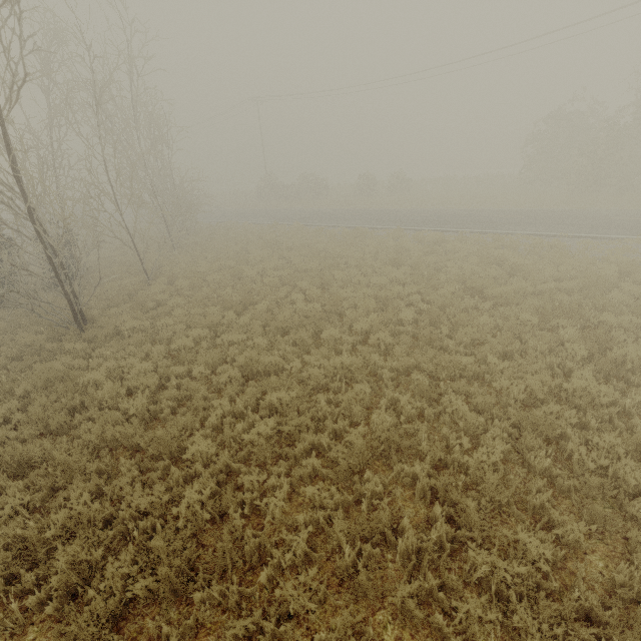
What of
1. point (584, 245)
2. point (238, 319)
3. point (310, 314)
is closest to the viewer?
point (310, 314)

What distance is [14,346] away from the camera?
10.7 metres

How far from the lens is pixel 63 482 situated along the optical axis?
5449 millimetres

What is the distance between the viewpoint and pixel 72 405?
24.9ft

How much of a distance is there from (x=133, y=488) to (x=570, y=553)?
6545mm

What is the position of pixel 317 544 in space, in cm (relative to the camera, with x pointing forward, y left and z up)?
(454, 4, -317)

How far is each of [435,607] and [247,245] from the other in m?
19.7

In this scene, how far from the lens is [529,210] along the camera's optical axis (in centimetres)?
2141

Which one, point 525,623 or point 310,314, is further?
point 310,314

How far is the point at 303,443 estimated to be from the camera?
570cm

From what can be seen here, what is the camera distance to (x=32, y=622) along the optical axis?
4.04 m

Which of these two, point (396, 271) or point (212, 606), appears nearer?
point (212, 606)

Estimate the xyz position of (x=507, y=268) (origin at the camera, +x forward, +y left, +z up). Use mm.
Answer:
(12641, -7367, 2034)

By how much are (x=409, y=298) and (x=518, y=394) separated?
5.38m

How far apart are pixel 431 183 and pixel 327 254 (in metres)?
30.6

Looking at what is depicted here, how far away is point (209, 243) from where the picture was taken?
70.0ft

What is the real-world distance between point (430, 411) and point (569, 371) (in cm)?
354

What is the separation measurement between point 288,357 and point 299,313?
8.18 ft

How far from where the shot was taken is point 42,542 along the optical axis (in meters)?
4.55

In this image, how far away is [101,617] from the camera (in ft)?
12.2

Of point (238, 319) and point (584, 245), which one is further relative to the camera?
point (584, 245)

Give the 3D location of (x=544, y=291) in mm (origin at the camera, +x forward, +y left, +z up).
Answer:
(10078, -7039, 898)

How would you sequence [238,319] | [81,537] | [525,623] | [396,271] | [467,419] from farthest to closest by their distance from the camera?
1. [396,271]
2. [238,319]
3. [467,419]
4. [81,537]
5. [525,623]
